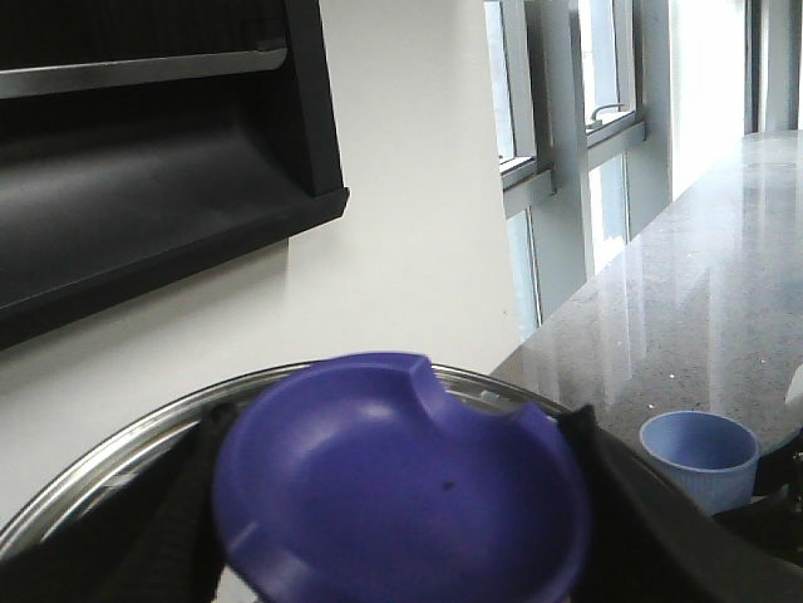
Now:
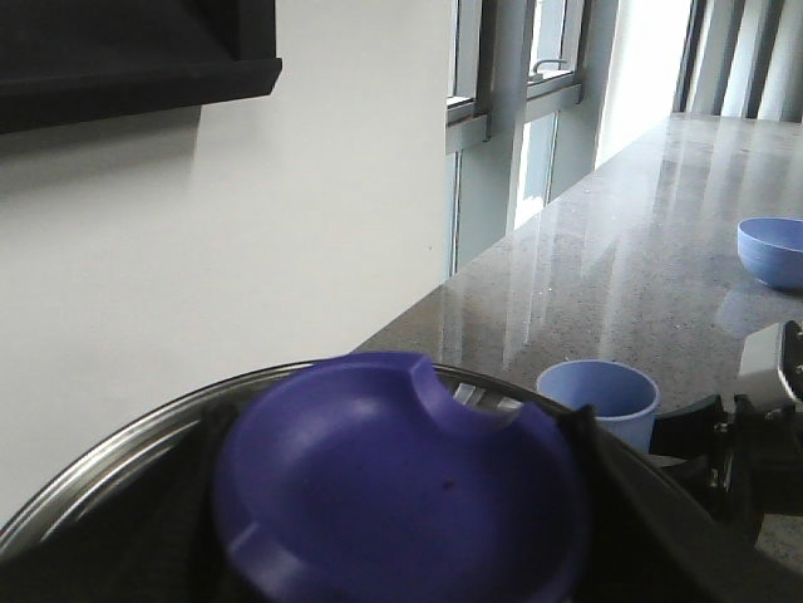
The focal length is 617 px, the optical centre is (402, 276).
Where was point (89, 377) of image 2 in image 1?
hidden
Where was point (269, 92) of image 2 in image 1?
[341, 214]
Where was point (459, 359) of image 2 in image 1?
hidden
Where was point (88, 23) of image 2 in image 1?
[201, 194]
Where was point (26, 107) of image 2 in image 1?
[165, 269]
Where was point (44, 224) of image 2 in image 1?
[180, 349]
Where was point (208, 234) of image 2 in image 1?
[305, 334]
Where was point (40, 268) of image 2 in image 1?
[179, 384]
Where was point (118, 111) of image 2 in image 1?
[229, 257]
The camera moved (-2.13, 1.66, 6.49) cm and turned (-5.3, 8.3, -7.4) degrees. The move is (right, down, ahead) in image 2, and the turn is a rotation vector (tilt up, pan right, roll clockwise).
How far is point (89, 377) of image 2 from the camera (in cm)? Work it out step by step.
Match in image 1: hidden, so can't triangulate
Depth: about 39.6 cm
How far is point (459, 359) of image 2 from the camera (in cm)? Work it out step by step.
Match in image 1: hidden, so can't triangulate
Depth: about 66.8 cm
